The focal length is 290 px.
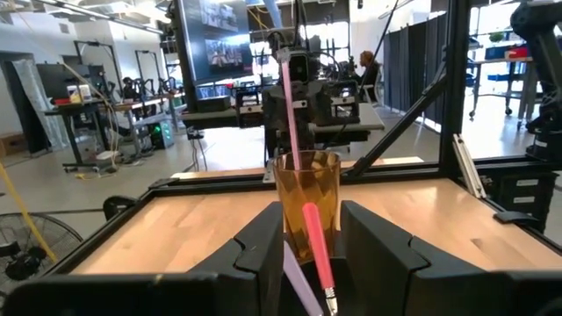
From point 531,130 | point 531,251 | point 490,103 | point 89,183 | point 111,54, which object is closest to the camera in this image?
point 531,251

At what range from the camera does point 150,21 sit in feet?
17.351

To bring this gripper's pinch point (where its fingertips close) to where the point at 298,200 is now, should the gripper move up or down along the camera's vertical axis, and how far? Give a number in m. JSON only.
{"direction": "down", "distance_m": 0.028}

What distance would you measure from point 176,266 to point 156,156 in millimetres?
4492

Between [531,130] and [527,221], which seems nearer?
[527,221]

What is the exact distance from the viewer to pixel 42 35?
472.2 cm

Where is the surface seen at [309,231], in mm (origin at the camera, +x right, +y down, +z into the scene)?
(29, 79, 319)

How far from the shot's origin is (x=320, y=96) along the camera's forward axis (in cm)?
40.7

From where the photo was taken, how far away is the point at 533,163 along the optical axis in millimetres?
650

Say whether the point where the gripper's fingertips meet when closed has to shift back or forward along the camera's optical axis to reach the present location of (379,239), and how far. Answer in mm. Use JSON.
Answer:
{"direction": "back", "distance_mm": 38}

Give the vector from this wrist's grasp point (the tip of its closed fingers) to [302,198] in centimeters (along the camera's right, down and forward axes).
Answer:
(1.3, 2.6, 22.7)

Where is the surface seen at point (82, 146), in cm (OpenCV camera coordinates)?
(-328.8, -23.8, 462.3)

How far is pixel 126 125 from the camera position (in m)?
4.673

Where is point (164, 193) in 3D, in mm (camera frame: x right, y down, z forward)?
(-302, 84, 722)

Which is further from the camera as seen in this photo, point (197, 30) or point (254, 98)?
point (197, 30)

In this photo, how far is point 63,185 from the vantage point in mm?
3577

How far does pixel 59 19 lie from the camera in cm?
482.4

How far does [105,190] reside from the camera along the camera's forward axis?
128.62 inches

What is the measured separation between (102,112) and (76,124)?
1.308ft

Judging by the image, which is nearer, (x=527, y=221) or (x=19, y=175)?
(x=527, y=221)

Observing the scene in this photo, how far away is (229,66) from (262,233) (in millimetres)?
1349

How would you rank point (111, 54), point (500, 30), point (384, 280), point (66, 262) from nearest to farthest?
point (384, 280)
point (66, 262)
point (500, 30)
point (111, 54)

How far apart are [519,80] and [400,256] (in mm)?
5047

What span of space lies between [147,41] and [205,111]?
17.222ft

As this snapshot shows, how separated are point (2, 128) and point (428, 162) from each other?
21.474ft

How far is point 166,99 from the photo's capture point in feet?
17.325

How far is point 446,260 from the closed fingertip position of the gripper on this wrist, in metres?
0.055
